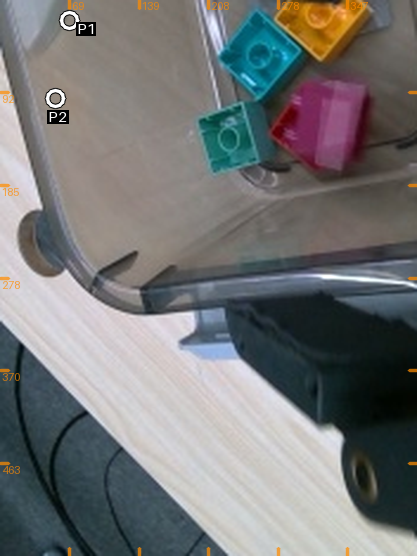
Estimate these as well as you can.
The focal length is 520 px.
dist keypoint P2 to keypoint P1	0.04m
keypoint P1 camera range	0.19m
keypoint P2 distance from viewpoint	0.19m
